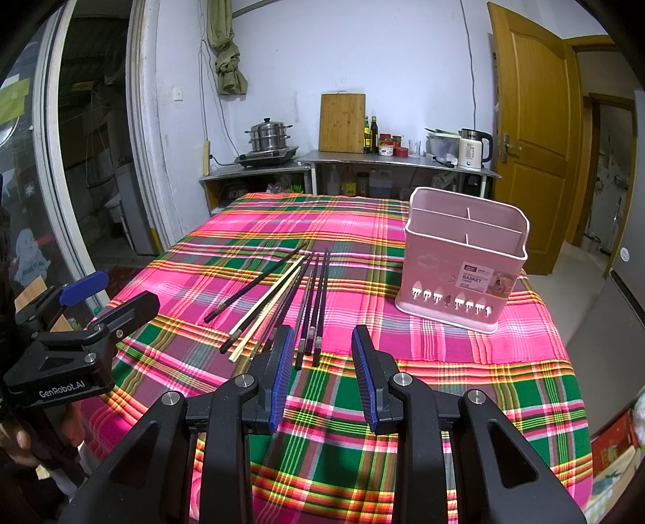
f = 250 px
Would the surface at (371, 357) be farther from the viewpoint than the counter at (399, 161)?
No.

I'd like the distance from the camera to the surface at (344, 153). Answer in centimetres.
150.6 cm.

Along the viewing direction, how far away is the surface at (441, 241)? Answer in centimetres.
23.7 cm.

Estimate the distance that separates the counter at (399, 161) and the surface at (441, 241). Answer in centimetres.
118.6 cm.

